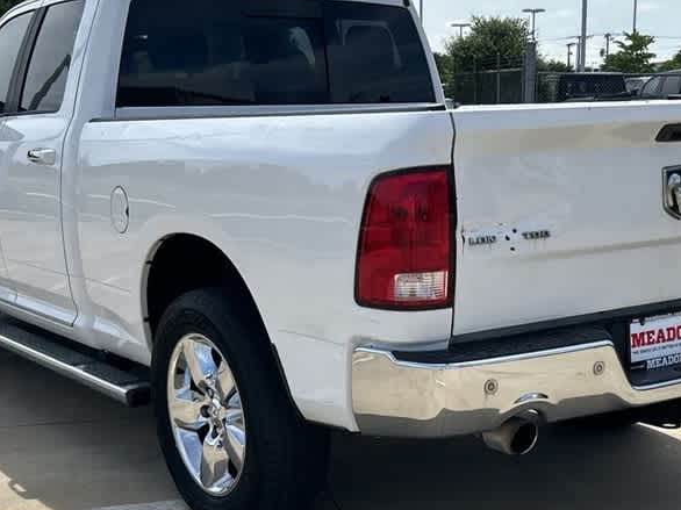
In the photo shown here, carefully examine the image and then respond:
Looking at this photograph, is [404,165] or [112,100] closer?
[404,165]

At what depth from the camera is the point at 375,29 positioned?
18.8 ft

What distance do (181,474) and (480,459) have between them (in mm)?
1365

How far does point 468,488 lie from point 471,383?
1486 millimetres

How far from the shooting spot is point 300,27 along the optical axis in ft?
17.8

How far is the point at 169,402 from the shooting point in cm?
436

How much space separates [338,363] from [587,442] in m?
2.13

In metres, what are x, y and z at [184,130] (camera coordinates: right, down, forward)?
(-0.54, -0.43, 4.12)

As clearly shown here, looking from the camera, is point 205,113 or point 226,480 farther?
point 205,113

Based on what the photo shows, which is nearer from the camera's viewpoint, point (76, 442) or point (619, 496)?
point (619, 496)

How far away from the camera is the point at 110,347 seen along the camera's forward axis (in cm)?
487

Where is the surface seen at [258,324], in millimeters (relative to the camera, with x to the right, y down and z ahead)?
(-276, 236, 3944)

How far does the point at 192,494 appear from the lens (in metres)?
4.30

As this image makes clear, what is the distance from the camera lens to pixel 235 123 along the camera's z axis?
389 cm

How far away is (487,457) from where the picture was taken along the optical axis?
5048mm

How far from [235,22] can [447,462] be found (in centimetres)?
215

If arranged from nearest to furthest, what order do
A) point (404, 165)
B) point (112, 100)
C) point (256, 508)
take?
point (404, 165) → point (256, 508) → point (112, 100)

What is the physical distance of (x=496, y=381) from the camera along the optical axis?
331 centimetres

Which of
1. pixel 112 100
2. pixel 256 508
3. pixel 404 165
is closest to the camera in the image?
pixel 404 165

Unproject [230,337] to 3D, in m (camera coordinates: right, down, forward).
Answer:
(-0.36, 0.27, 3.88)

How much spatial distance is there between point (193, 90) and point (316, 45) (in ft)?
2.26

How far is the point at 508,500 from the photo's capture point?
14.7ft

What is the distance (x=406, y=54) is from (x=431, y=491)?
228 cm
